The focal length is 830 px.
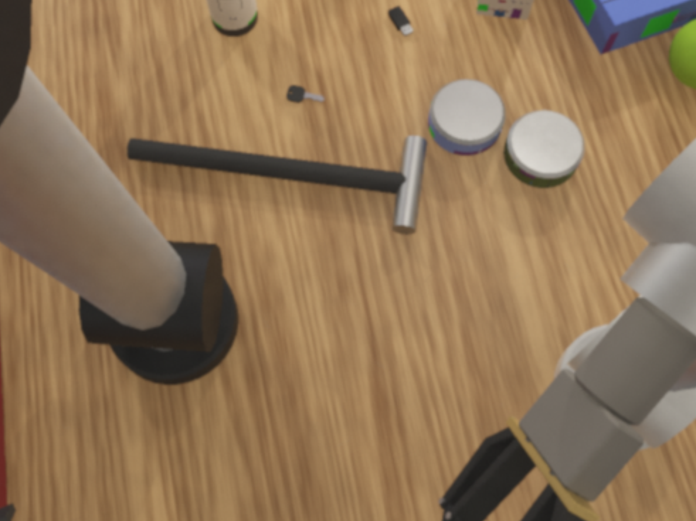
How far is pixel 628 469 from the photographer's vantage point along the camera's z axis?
832mm

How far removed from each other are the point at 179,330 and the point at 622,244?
48.9cm

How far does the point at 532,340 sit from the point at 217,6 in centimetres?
51.9

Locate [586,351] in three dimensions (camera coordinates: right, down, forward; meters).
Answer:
(0.211, 0.081, 0.743)

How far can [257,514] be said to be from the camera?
0.817 m

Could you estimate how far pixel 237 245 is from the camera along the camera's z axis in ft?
2.999

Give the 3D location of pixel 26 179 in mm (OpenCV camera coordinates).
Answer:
(-159, -40, 406)

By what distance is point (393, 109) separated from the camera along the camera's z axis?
3.190 ft

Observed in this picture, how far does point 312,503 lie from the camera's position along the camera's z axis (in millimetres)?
821

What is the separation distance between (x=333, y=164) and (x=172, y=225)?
7.61 inches

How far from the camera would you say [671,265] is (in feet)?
1.487

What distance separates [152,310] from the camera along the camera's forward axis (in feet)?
2.284

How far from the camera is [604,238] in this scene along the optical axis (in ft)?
3.004

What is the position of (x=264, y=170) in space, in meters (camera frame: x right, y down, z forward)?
(-0.094, -0.101, 0.922)

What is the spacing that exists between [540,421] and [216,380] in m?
0.437

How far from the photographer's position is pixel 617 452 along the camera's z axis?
0.464 m
